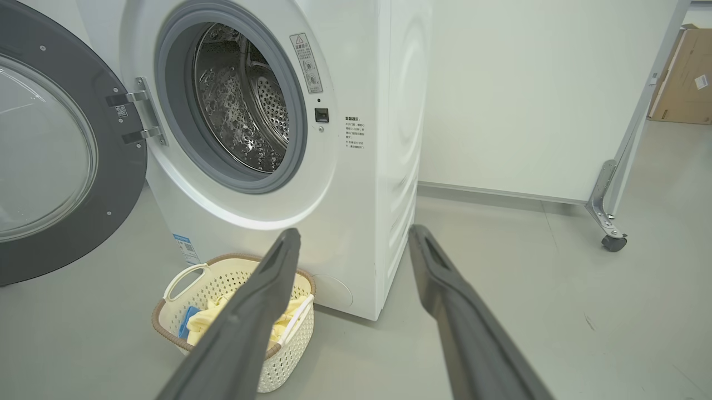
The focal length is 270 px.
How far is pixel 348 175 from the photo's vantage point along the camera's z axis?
43.2 cm

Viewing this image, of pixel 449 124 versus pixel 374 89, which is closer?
pixel 374 89

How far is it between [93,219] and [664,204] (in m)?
1.766

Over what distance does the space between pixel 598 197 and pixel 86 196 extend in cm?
135.8

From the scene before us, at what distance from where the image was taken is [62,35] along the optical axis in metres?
0.398

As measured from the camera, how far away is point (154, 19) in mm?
433

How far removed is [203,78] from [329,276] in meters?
0.464

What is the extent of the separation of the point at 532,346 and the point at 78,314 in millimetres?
1064

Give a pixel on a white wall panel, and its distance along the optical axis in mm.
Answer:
(528, 95), 838 mm

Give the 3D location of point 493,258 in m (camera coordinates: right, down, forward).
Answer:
(0.399, 0.175, 0.796)

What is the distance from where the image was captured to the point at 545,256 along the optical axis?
79.4 cm

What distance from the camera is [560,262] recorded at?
2.516 ft

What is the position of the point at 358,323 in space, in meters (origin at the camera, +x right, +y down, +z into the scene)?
(0.007, 0.280, 0.615)

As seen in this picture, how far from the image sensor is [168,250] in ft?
2.879

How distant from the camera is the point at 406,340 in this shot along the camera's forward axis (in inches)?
22.64

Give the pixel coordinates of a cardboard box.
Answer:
(687, 78)

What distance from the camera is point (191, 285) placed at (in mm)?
572

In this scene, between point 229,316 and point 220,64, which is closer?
point 229,316

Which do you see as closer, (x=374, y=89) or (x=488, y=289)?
(x=374, y=89)
